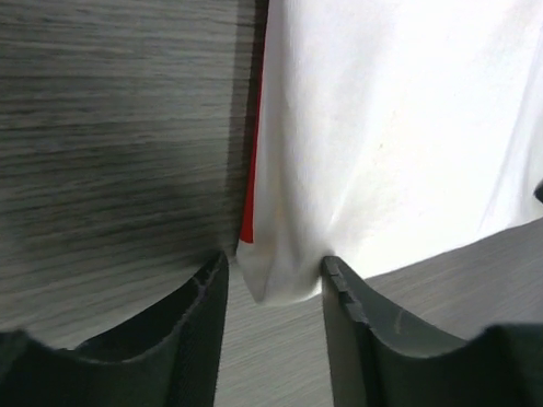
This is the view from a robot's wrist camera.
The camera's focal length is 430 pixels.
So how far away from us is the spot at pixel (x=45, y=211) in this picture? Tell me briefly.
From where the picture was taken, the spot at pixel (x=45, y=211) is about 11.0 centimeters away.
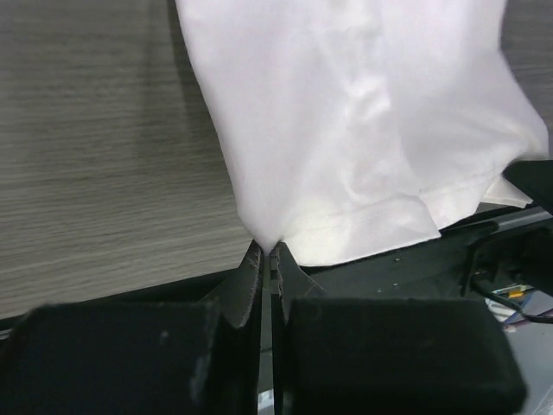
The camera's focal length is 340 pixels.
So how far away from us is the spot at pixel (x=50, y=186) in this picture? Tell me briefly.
From where the picture was taken, the spot at pixel (x=50, y=186) is about 16.9 centimeters away.
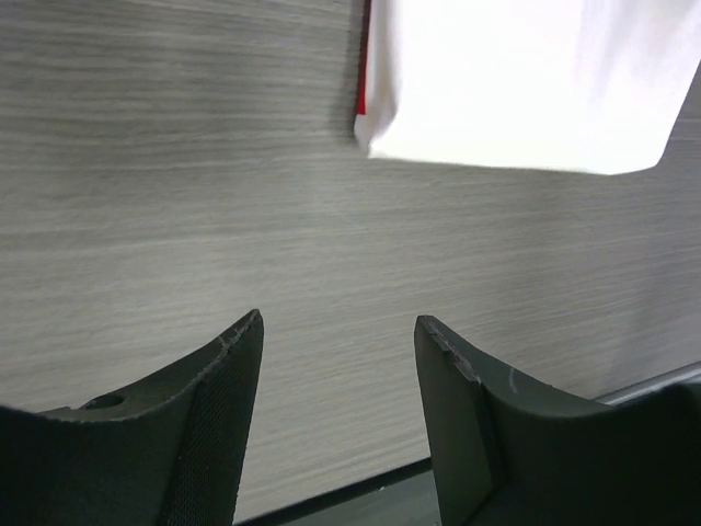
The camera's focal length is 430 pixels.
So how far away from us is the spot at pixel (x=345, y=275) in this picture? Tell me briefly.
From where the picture was taken, the spot at pixel (x=345, y=275) is about 25.3 centimeters away.
